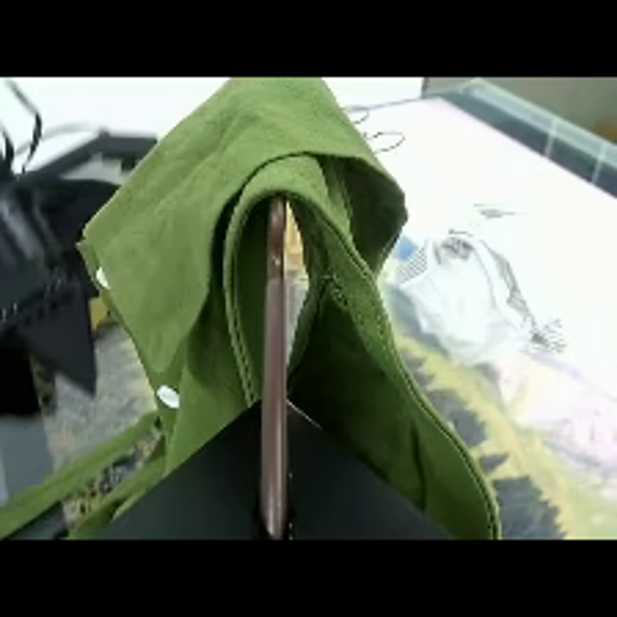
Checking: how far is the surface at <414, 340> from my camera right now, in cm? 69.9
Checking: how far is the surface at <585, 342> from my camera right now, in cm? 67.1
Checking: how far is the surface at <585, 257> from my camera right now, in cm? 79.1
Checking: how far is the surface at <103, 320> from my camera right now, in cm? 72.7
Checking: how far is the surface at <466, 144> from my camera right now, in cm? 106.3
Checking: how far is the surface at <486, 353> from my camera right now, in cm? 65.5
